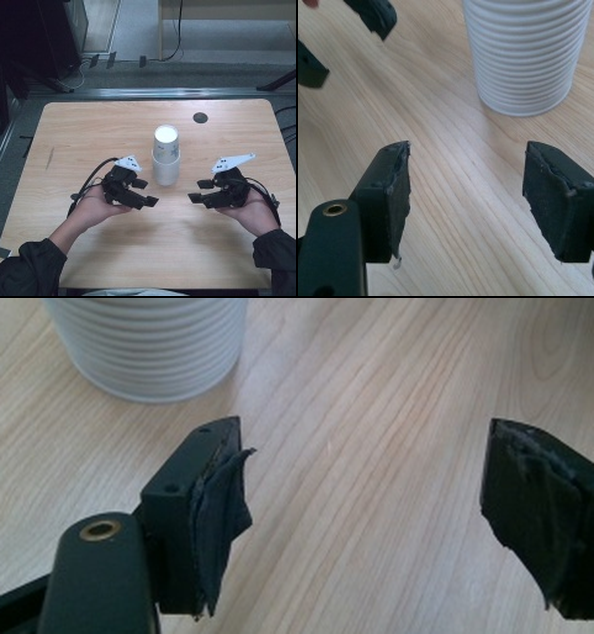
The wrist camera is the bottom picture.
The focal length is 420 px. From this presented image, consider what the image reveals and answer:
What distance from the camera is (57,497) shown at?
15.3 centimetres

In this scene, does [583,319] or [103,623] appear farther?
[583,319]

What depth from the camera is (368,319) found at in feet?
0.68

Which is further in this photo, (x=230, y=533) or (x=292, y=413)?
(x=292, y=413)

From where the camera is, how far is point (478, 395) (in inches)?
8.05

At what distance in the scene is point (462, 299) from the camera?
0.23m

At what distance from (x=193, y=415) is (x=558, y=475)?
135 millimetres

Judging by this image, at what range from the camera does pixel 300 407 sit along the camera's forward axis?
0.601 ft

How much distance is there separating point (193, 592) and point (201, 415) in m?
0.11

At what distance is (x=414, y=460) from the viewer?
0.18m

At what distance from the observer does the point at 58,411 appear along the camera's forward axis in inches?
6.42

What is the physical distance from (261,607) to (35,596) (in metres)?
0.10

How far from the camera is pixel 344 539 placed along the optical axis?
16.8 centimetres

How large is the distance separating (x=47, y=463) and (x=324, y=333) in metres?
0.13

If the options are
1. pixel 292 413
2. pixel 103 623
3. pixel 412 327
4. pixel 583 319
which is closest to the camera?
pixel 103 623

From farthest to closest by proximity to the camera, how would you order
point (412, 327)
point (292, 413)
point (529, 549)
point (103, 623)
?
point (412, 327) → point (292, 413) → point (529, 549) → point (103, 623)

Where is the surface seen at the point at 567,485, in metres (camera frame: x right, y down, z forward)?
(0.047, 0.003, 0.071)

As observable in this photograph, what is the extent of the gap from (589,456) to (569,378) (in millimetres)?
46

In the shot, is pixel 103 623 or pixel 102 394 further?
pixel 102 394

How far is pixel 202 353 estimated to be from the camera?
0.496 ft

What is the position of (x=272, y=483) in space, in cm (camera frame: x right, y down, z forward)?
(-0.9, 0.7, 17.0)

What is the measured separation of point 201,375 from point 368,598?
107mm

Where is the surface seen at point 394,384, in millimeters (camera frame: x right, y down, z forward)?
(47, -39, 197)
